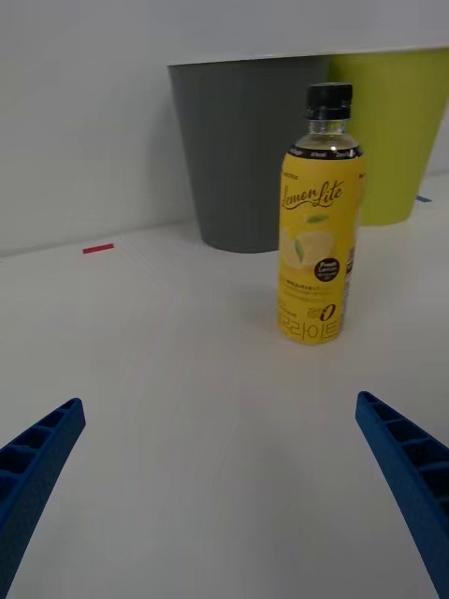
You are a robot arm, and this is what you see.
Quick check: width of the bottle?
It measures about 0.060 metres.
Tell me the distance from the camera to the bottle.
The depth is 0.288 metres.
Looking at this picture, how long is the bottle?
0.206 metres, roughly.
